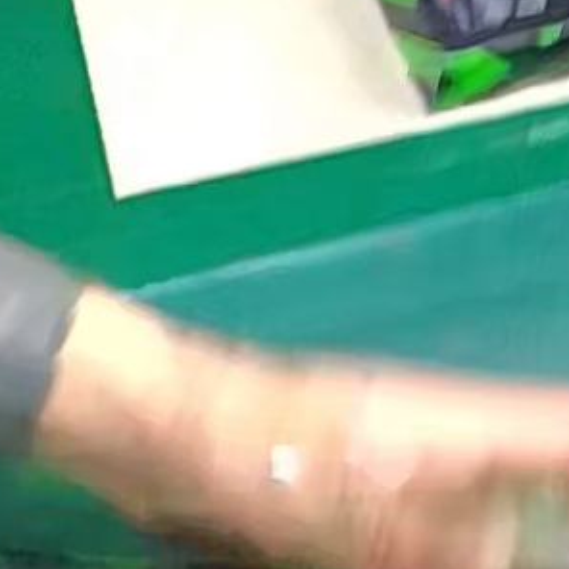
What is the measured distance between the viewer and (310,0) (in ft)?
2.191

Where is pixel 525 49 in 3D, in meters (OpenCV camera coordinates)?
(0.124, -0.121, 0.610)

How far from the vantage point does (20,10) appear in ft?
2.120

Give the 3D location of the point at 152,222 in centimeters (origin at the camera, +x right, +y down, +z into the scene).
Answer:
(-6.8, -3.2, 61.2)

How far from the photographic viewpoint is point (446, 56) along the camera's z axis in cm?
59.9

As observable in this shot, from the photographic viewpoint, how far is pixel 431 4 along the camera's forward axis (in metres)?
0.615

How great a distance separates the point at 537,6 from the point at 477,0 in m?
0.030

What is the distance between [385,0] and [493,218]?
0.426 feet

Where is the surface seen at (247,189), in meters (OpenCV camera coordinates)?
(-0.020, -0.050, 0.623)

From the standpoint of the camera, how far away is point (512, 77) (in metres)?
0.639

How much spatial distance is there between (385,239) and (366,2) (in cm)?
14.5

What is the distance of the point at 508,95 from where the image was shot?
645 millimetres

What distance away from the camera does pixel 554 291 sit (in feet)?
2.110

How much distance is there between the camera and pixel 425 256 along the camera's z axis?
0.622 m

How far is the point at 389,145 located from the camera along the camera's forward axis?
0.633 m
